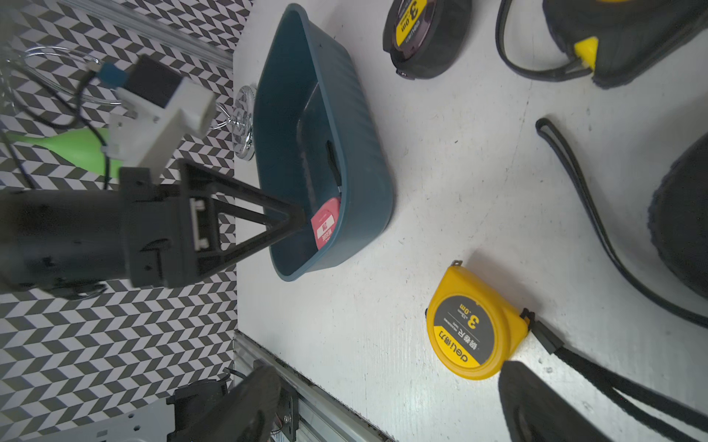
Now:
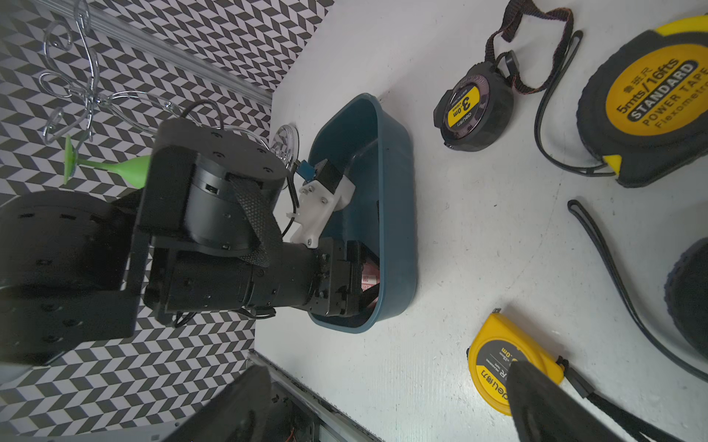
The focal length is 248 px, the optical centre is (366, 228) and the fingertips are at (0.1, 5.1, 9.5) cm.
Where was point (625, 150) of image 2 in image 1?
[601, 31]
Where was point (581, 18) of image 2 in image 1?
out of view
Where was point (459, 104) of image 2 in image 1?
[407, 13]
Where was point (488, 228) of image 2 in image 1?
[449, 170]
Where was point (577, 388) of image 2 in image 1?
[544, 343]
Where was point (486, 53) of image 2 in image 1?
out of view
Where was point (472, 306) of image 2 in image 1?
[435, 262]
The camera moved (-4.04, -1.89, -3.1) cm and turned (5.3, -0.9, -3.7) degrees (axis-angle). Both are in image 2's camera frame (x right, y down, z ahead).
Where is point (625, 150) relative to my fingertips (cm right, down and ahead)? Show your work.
Match in image 1: (601, 31)
Lens distortion: small
Without the rotation = (601, 31) rotated by (-5.3, 0.9, 3.7) degrees = (604, 78)
Parallax in y = 78 - 150 = -72 px
Pixels from centre = 78 - 228 = -150 px
Depth = (focal length * move down - pixels from centre * move ahead) / parallax = (248 * (-1.89) - (-150) * (-3.1)) / (-72) = (-468.72 - 465) / (-72) = -933.72 / (-72) = 13.0 cm
Right of the camera ≈ 13.6 cm
Down from the camera ≈ -3.9 cm
From the fingertips = (right, down, depth) - fingertips = (13.6, -3.9, 13.0) - (0.1, 5.1, 9.5) = (13.5, -9.0, 3.5) cm
Is that point where the fingertips would close? no
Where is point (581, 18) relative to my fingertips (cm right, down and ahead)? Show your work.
Match in image 1: out of view, so can't triangulate
Depth ≈ 18.3 cm
Right of the camera ≈ 15.9 cm
Down from the camera ≈ -14.6 cm
From the fingertips = (right, down, depth) - fingertips = (15.9, -14.6, 18.3) - (0.1, 5.1, 9.5) = (15.8, -19.7, 8.8) cm
Is that point where the fingertips would close? no
